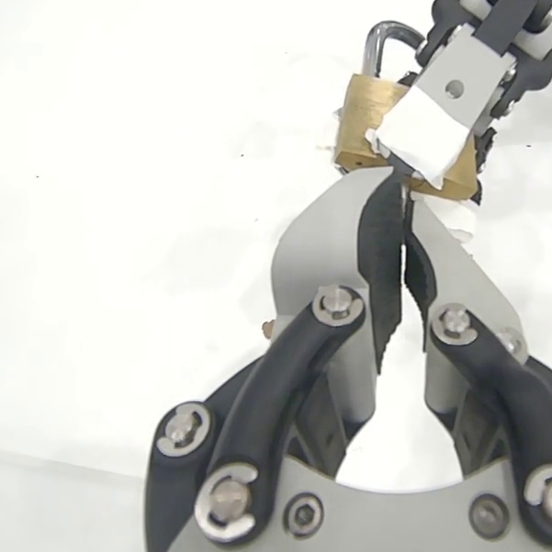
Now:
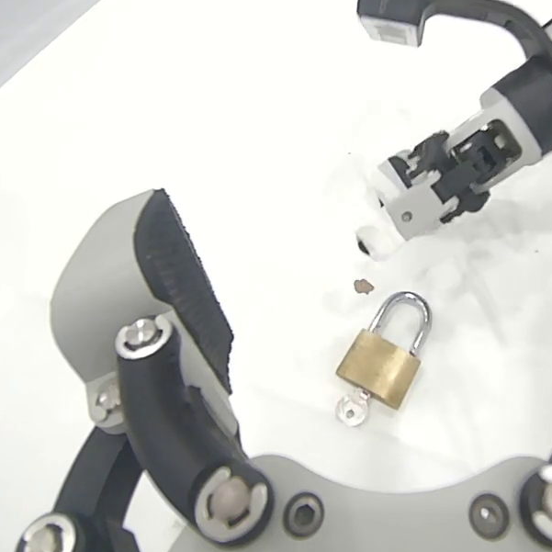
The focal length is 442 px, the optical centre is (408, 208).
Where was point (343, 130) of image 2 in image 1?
[230, 124]
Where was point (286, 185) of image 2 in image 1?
[159, 205]
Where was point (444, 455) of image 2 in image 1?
hidden
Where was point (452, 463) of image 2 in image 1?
hidden
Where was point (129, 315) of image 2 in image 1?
moved
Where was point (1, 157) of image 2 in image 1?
out of view
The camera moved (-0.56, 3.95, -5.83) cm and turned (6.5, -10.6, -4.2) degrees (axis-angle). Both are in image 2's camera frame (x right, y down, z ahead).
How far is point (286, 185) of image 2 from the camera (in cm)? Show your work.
Match in image 1: (159, 205)
Lens distortion: small
Without the rotation = (159, 205) rotated by (-6.5, 10.6, 4.2) degrees = (256, 240)
Disparity in y = 240 - 185 = 55 px
Pixels from centre = 240 - 208 = 32 px
Depth = (focal length · move down - pixels from centre · move ahead) / disparity = (442 · 3.95 - 32 · (-5.83)) / 55 = (1745.9 - (-186.56)) / 55 = 1932.46 / 55 = 35.1 cm
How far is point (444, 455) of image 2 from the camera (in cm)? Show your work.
Match in image 1: hidden, so can't triangulate
Depth ≈ 26.2 cm
